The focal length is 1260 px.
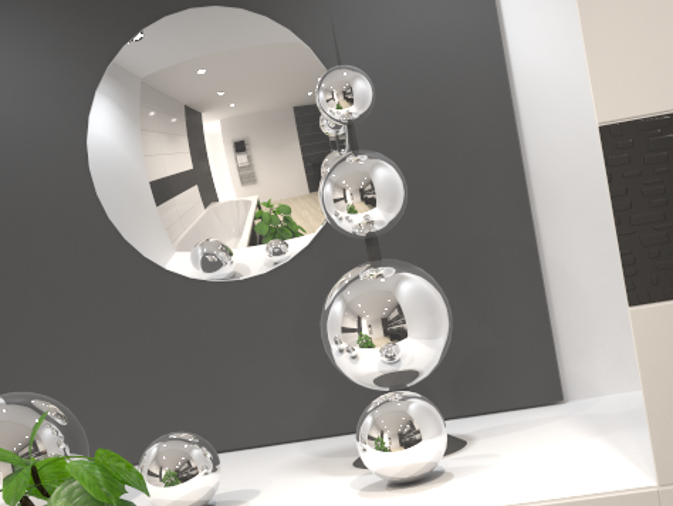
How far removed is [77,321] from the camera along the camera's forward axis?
3.02m

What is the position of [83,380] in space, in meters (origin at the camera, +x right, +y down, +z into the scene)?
(-0.59, 0.30, 3.03)

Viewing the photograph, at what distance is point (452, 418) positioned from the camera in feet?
9.25

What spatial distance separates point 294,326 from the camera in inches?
113

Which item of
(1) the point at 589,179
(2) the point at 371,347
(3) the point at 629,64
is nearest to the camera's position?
(3) the point at 629,64

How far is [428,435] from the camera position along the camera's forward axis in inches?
85.8

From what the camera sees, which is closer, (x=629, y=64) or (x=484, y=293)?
(x=629, y=64)

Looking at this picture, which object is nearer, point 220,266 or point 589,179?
point 589,179

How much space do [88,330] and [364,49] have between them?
0.92 m

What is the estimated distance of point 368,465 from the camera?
2.22m

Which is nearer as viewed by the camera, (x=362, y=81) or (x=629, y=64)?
(x=629, y=64)

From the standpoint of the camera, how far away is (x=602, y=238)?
2.71 m

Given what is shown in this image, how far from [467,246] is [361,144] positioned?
0.33 m

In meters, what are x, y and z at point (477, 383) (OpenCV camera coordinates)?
(0.31, 0.29, 2.78)

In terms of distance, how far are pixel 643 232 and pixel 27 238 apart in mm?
1668

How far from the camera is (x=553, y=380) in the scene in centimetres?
273

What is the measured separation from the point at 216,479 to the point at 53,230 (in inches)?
37.1

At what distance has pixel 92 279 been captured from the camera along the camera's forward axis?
3.00 meters

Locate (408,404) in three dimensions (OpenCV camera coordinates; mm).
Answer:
(126, 265, 2200)

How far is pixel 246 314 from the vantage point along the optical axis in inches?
115

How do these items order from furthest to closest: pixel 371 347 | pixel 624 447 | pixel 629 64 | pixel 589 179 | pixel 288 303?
pixel 288 303 > pixel 589 179 > pixel 371 347 > pixel 624 447 > pixel 629 64

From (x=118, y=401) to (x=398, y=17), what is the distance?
43.3 inches

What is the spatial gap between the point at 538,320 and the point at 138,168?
965 mm
